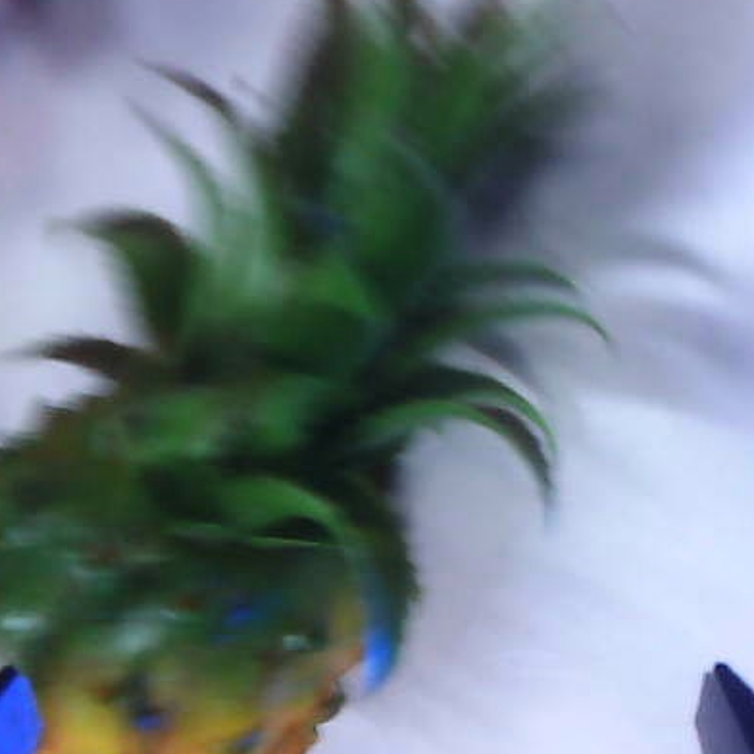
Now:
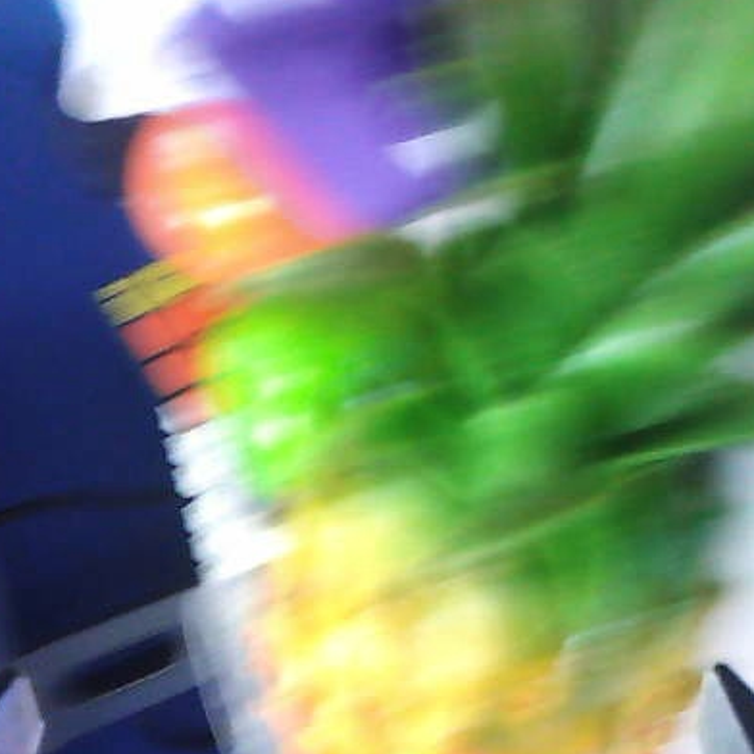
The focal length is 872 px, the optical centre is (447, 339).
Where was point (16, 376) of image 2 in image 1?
out of view
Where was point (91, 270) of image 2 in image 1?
out of view
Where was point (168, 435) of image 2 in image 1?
out of view
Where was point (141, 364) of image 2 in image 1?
out of view
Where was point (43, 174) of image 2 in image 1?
out of view
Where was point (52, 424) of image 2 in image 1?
out of view
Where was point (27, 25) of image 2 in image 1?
out of view
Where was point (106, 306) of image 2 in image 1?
out of view
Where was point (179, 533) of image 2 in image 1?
out of view
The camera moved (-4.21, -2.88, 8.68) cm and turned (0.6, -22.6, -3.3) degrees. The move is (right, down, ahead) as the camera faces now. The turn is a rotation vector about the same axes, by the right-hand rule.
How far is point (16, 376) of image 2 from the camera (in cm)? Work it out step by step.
Same point in image 1: out of view, so can't triangulate
Depth ≈ 46.5 cm
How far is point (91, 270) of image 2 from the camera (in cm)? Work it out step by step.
Same point in image 1: out of view, so can't triangulate
Depth ≈ 47.4 cm
